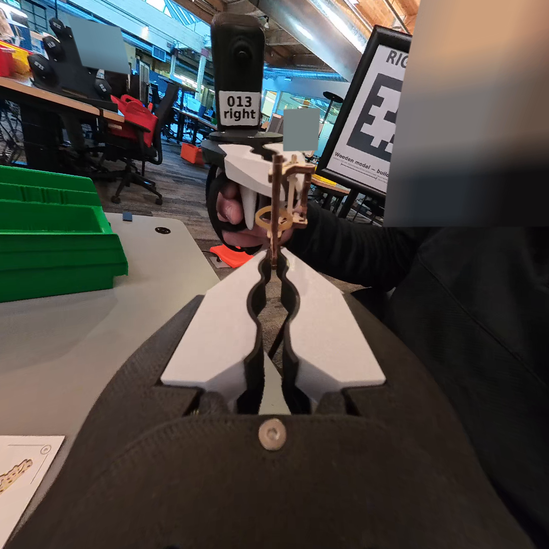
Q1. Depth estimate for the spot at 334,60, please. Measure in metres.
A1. About 4.197 metres

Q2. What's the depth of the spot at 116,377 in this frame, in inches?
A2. About 2.5 inches

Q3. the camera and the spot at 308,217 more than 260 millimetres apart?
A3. Yes

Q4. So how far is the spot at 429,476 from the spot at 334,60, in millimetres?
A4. About 5820 millimetres

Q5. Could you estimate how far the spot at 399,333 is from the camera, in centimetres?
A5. About 29.2 centimetres

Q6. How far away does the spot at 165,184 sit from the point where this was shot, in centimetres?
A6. About 297.8 centimetres

